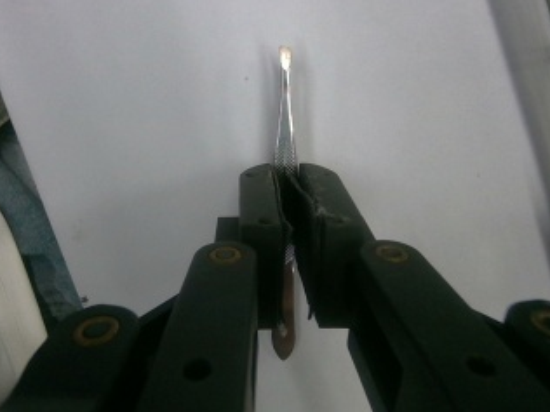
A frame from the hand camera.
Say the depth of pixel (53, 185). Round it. 11 cm
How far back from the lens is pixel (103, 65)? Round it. 11 cm
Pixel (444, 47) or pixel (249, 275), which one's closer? pixel (249, 275)
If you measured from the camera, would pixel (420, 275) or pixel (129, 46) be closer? pixel (420, 275)
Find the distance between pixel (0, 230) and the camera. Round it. 20 cm
